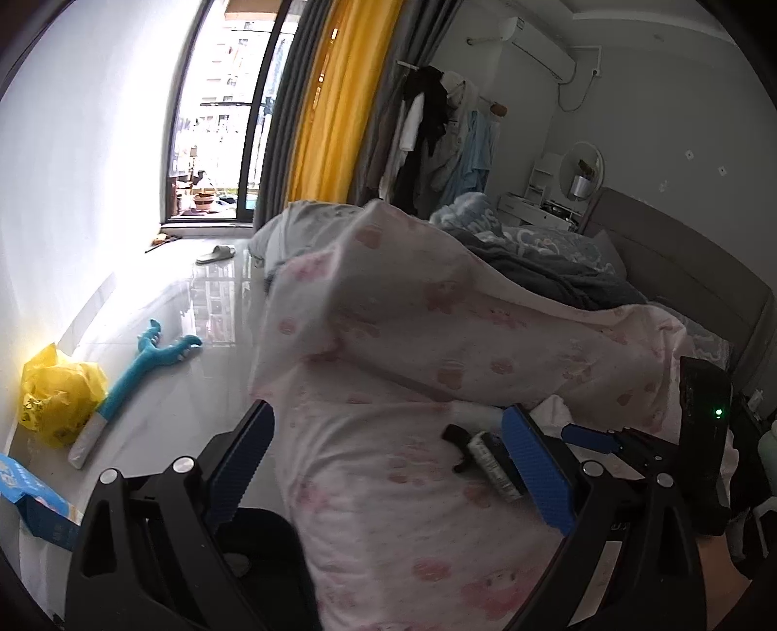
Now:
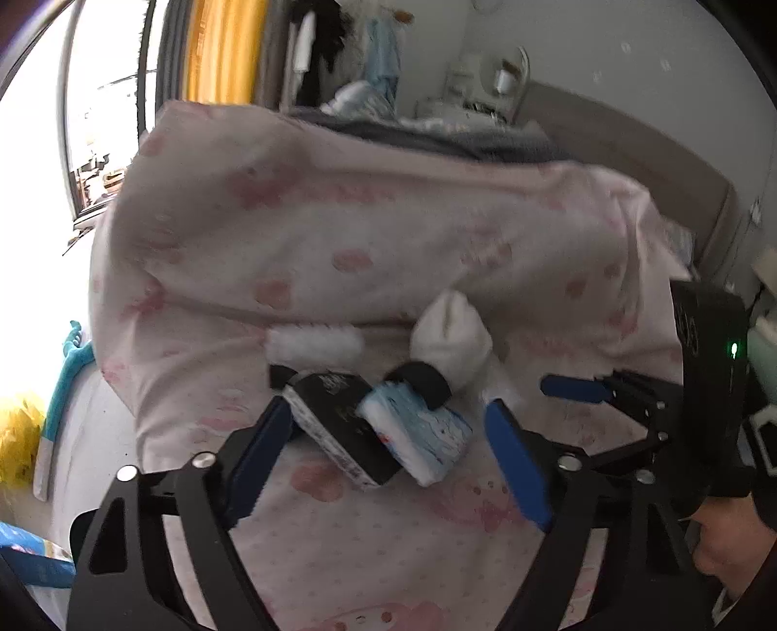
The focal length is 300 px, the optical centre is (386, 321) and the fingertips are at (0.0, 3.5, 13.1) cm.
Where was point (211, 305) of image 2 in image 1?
[389, 373]
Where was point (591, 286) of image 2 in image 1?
[634, 398]
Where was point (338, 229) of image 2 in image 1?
[494, 343]
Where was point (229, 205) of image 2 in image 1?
[419, 304]
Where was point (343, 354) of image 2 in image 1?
[494, 424]
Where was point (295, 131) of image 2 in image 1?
[471, 260]
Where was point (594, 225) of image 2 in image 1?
[643, 354]
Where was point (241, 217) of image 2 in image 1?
[424, 314]
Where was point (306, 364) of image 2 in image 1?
[475, 427]
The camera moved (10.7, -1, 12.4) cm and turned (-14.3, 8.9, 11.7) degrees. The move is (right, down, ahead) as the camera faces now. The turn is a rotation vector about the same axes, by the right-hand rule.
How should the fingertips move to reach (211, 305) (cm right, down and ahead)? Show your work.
Same point in image 1: (389, 373)
Lens distortion: too large to triangulate
Depth by eye ≈ 21.9 cm
Right of the camera ≈ -14.5 cm
Down from the camera ≈ -1.4 cm
From the fingertips = (right, down, depth) - fingertips = (-14.5, -1.4, 21.9) - (0.0, 3.5, 13.1) = (-14.5, -4.9, 8.8) cm
Is that point where the fingertips would close? no
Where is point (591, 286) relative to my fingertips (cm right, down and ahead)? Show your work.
Same point in image 1: (634, 398)
Lens distortion: too large to triangulate
Depth by eye ≈ 25.8 cm
Right of the camera ≈ 21.5 cm
Down from the camera ≈ -3.7 cm
From the fingertips = (right, down, depth) - fingertips = (21.5, -3.7, 25.8) - (0.0, 3.5, 13.1) = (21.5, -7.2, 12.7) cm
Is that point where the fingertips would close? no
